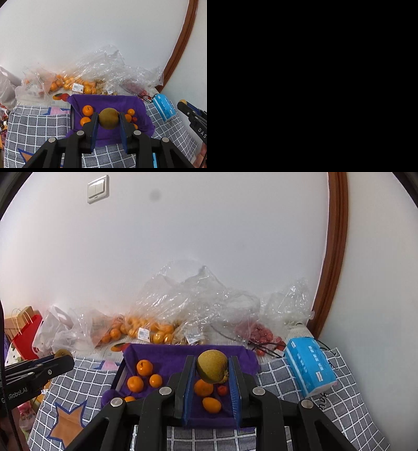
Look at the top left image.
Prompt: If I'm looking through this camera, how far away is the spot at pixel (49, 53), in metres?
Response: Around 0.397m

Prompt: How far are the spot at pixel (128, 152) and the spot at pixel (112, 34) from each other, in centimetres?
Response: Around 46.7cm

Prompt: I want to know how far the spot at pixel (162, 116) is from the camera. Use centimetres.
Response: Around 41.7cm

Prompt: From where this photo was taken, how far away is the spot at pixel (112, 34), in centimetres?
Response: Around 41.6cm

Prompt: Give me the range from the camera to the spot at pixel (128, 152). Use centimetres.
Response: Around 5.8cm

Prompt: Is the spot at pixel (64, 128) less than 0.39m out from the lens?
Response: Yes

